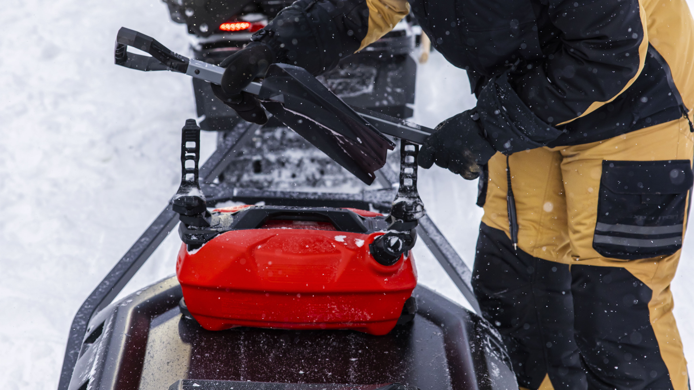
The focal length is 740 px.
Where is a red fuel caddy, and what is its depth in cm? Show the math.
Pixel: (295, 270)
Endpoints: (176, 268), (416, 275)
Apparent size = sqrt((416 - 176)^2 + (275 - 268)^2) = 240 px
True size: about 41.9 cm
Depth = focal length * true size / apparent size = 740 * 41.9 / 240 = 129.2 cm
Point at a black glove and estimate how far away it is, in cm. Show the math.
Pixel: (457, 145)
Endpoints: (417, 157), (486, 139)
Apparent size = sqrt((486 - 417)^2 + (157 - 139)^2) = 71 px
True size: about 13.0 cm
Depth = focal length * true size / apparent size = 740 * 13.0 / 71 = 135.5 cm
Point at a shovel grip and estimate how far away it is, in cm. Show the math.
Pixel: (149, 48)
Endpoints: (116, 43), (187, 67)
Apparent size = sqrt((187 - 116)^2 + (67 - 43)^2) = 75 px
True size: about 13.3 cm
Depth = focal length * true size / apparent size = 740 * 13.3 / 75 = 131.2 cm
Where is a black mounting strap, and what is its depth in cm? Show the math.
Pixel: (402, 212)
Endpoints: (391, 264), (416, 143)
Apparent size = sqrt((416 - 391)^2 + (264 - 143)^2) = 124 px
True size: about 22.2 cm
Depth = focal length * true size / apparent size = 740 * 22.2 / 124 = 132.5 cm
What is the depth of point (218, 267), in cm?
127.0
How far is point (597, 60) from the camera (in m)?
1.190
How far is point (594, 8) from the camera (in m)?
1.163
